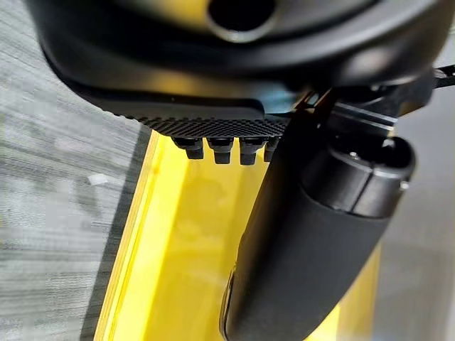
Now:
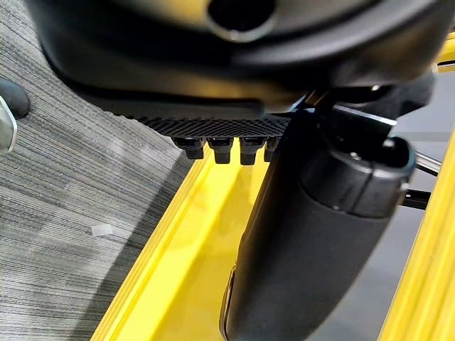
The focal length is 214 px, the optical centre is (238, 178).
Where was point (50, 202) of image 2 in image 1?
[45, 157]
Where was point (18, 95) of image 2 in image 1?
out of view
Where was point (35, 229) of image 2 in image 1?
[38, 183]
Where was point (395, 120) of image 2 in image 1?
on the gripper
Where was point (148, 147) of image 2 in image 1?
hidden
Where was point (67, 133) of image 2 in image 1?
[43, 93]
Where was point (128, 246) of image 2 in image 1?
[125, 193]
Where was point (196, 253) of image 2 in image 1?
[185, 168]
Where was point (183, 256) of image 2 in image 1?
[175, 171]
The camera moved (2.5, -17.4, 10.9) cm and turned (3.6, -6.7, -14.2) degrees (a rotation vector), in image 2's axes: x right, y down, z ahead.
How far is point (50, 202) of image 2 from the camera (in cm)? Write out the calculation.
Same point in image 1: (45, 157)
Lens distortion: small
Without the rotation = (45, 157) rotated by (-3.6, 6.7, 14.2) degrees = (96, 132)
Disparity in y = 132 - 202 = -70 px
Pixels from centre = 132 - 178 = -46 px
Depth = (focal length * move down - pixels from centre * move ahead) / disparity = (214 * (-17.4) - (-46) * 10.9) / (-70) = (-3723.6 - (-501.4)) / (-70) = -3222.2 / (-70) = 46.0 cm
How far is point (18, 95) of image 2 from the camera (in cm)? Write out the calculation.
Same point in image 1: out of view, so can't triangulate
Depth ~ 40.2 cm
